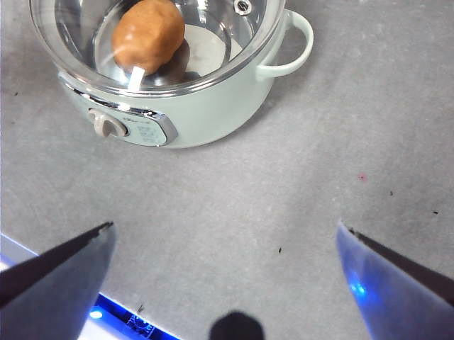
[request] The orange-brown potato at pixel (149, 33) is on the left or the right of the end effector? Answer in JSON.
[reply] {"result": "left"}
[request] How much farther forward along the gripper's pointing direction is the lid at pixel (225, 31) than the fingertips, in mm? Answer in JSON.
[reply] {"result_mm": 335}
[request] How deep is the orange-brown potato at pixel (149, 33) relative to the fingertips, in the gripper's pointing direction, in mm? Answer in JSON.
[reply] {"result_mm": 232}
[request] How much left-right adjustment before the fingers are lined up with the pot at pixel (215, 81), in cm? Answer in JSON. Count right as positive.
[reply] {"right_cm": -1.4}
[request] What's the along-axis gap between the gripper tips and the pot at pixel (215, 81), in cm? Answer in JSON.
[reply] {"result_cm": 16.7}
